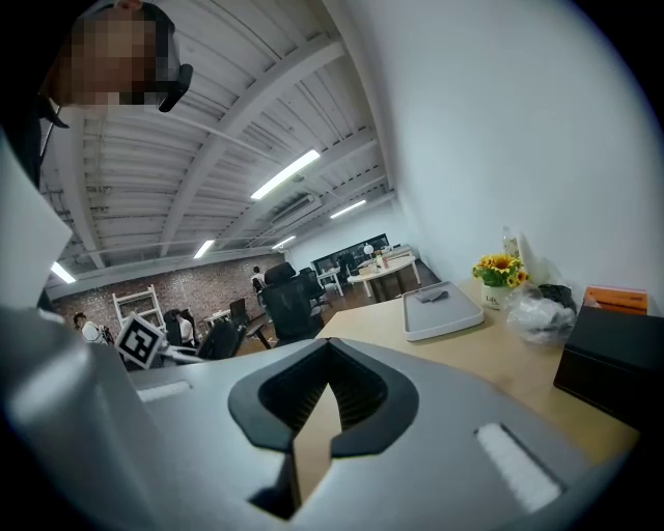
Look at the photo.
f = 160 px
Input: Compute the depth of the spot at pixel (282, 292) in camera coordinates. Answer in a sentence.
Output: The depth is 1.47 m.
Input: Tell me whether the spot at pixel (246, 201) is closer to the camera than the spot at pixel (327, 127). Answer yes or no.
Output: No.
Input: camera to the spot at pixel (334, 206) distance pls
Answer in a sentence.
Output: The spot at pixel (334, 206) sits about 4.70 m away.
